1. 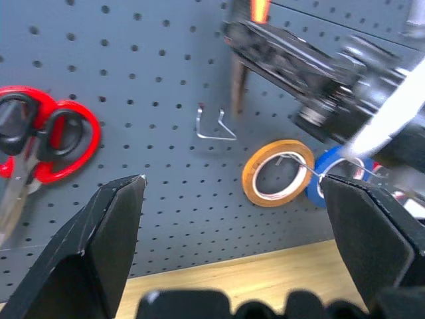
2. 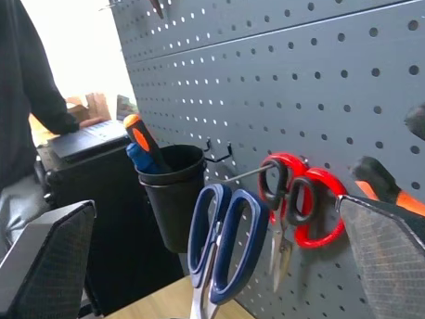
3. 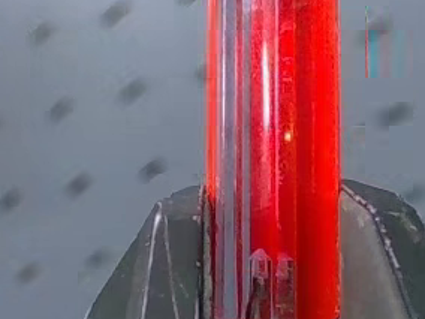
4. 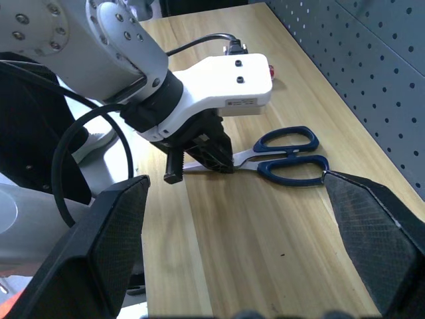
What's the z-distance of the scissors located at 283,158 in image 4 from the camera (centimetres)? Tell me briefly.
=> 30.7cm, roughly.
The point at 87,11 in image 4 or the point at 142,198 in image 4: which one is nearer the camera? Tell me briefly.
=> The point at 142,198 in image 4 is the nearer one.
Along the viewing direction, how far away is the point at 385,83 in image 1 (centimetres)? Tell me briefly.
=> It's about 12.9cm away.
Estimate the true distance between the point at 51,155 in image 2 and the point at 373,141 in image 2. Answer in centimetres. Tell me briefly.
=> My estimate is 79.8cm.
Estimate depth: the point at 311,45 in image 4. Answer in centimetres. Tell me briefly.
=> Looks like 41.7cm.
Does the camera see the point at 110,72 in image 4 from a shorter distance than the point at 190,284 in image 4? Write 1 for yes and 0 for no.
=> 1
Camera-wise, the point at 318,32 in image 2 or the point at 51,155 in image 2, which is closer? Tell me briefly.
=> Should be the point at 318,32 in image 2.
